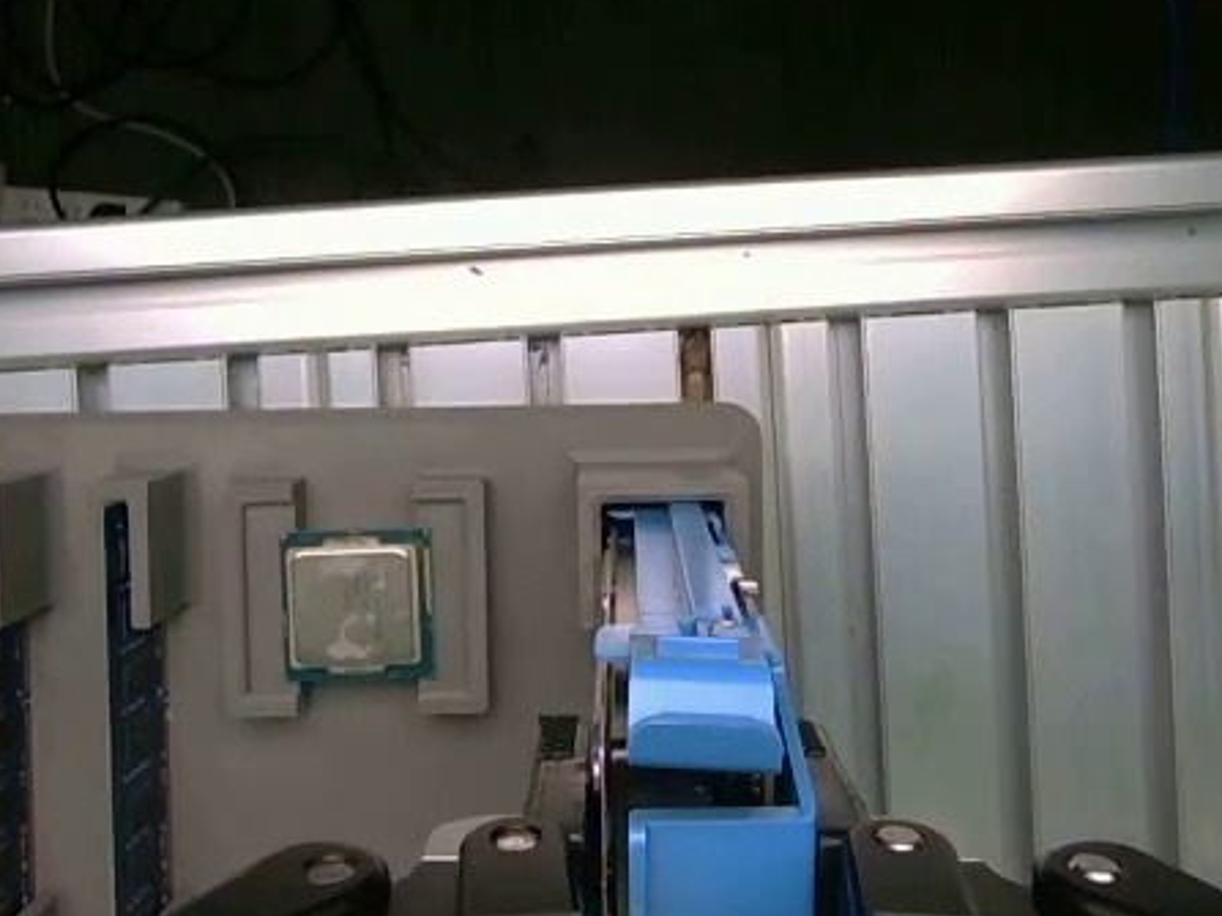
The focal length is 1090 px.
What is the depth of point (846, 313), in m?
0.29
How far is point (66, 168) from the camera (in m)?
1.11
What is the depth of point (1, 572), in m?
0.26
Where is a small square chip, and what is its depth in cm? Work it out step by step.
Location: (351, 583)
Opposite edges: (355, 532), (359, 677)
Size in pixels = sqrt((359 - 355)**2 + (677 - 532)**2) = 145 px
Real size ~ 3.6 cm
Distance from the camera = focal length * real size / size in pixels = 1090 * 3.6 / 145 = 27.1 cm
